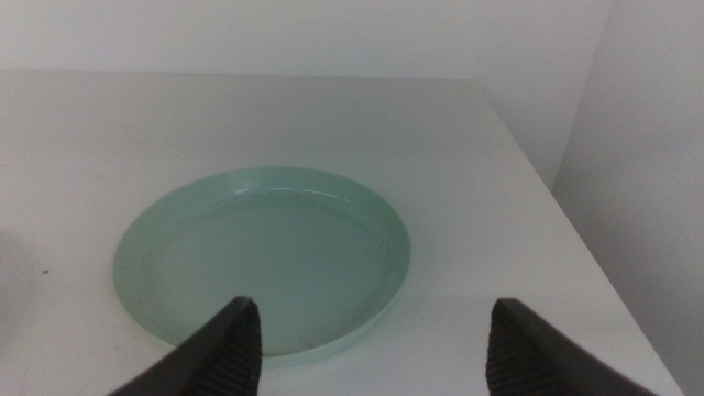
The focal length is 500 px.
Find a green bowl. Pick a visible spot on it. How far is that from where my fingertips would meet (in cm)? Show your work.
Where the fingertips would meet: pixel (375, 334), depth ≈ 11.9 cm
Green bowl: pixel (264, 255), depth ≈ 34.1 cm
Ahead = object depth − fingertip depth = 34.1 − 11.9 = 22.2 cm
Right of the fingertips ≈ -6.2 cm
Down from the fingertips ≈ 0.6 cm
Total distance = √(ahead² + right² + down²) = √(22.2² + (-6.2)² + 0.6²) = 23.1 cm
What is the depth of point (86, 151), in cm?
45.5
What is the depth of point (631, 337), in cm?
28.9
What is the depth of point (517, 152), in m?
0.474
